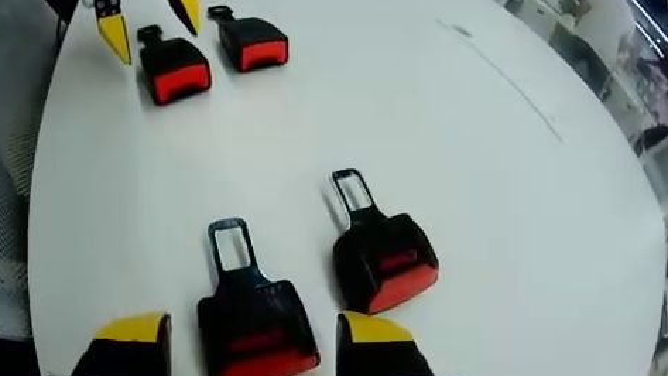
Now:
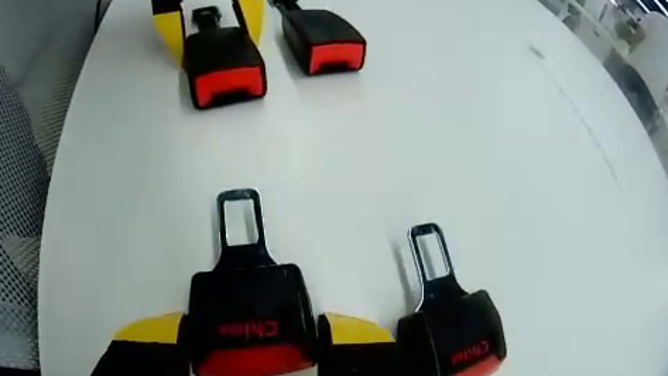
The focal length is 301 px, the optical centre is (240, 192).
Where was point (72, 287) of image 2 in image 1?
[60, 258]
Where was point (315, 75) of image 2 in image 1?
[248, 71]
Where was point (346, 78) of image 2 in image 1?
[276, 71]
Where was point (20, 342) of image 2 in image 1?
[15, 316]
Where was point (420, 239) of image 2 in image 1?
[341, 181]
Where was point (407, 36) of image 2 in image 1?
[332, 31]
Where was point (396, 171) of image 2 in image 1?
[320, 138]
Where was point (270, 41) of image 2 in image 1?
[209, 45]
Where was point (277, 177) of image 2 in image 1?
[221, 151]
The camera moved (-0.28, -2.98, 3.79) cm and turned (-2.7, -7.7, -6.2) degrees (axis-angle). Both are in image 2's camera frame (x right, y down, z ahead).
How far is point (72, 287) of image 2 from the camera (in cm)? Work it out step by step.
Match in image 1: (60, 258)
Lens distortion: too large to triangulate
Depth by eye ≈ 14.1 cm
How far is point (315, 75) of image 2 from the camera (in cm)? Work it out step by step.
Match in image 1: (248, 71)
Lens distortion: too large to triangulate
Depth by eye ≈ 21.6 cm
